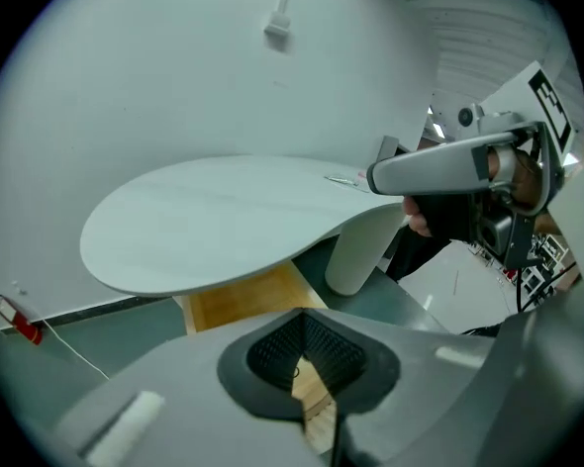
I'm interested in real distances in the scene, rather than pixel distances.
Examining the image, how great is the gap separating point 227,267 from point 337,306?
0.94m

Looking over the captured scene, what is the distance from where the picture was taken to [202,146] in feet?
1.54

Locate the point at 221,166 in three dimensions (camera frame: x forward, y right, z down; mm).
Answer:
(401, -211, -197)

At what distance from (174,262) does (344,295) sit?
1.02 m

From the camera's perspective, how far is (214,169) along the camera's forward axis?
37.3cm

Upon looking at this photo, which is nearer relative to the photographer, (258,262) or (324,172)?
(258,262)

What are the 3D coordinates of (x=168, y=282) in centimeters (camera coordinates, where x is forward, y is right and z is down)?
(10.7, -10.8, 4.2)

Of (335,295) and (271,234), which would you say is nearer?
(271,234)

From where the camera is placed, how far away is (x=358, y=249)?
73.9 centimetres

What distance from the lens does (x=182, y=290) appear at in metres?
0.10

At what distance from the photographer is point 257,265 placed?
0.14m

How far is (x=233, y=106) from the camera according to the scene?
1.433ft

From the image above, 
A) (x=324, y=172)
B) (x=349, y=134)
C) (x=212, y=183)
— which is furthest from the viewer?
(x=349, y=134)

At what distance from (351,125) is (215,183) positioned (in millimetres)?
887

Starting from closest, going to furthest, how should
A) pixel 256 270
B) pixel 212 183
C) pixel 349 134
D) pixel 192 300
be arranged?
pixel 256 270 < pixel 192 300 < pixel 212 183 < pixel 349 134

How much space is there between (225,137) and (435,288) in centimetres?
221.9

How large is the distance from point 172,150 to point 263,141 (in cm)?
36.0

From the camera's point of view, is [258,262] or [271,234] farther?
[271,234]

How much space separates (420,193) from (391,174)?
0.072ft

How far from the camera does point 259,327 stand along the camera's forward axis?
0.08m

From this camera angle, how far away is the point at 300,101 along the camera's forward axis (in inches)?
21.28

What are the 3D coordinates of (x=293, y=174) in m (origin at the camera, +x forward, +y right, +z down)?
(0.413, 0.003, -0.170)

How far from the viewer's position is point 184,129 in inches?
15.67
